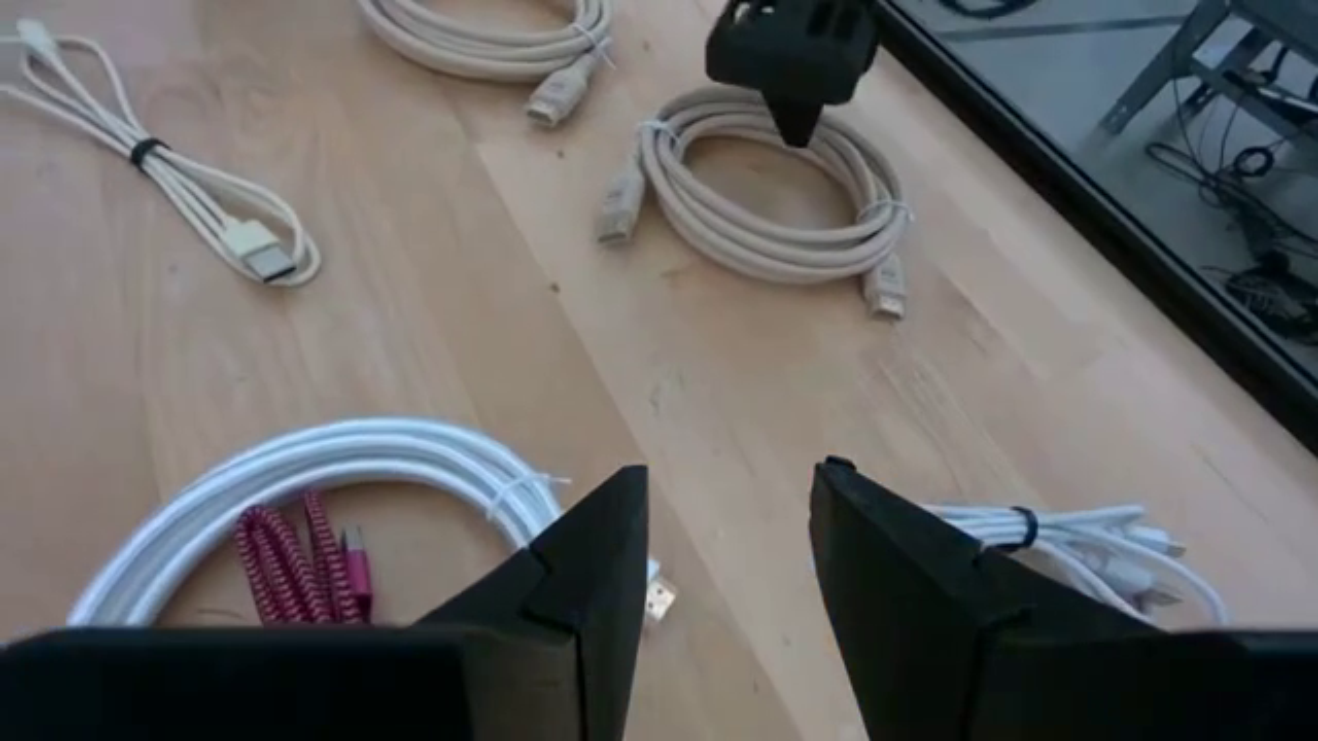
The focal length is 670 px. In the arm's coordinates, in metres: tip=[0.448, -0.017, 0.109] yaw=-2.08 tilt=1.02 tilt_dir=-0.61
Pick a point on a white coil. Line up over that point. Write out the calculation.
White coil: at (309, 484)
Spot straight below the gripper: (636, 664)
Offset right in the picture ≈ -0.099 m
Offset up in the picture ≈ 0.040 m
Picture right, in the arm's axes = (cos(yaw), sin(yaw)) = (cos(-2.08), sin(-2.08)) = (-0.487, -0.873)
Picture up, in the arm's axes = (-sin(yaw), cos(yaw)) = (0.873, -0.487)
Move = offset right * picture right + offset up * picture up = -0.099 * (-0.487, -0.873) + 0.040 * (0.873, -0.487) = (0.083, 0.067) m
Target = tip + move = (0.448, -0.017) + (0.083, 0.067) = (0.531, 0.050) m
Length of the move = sqrt(0.083^2 + 0.067^2) = 0.107 m
Lined up already (within 0.02 m)? 0.107 >= 0.02, so no
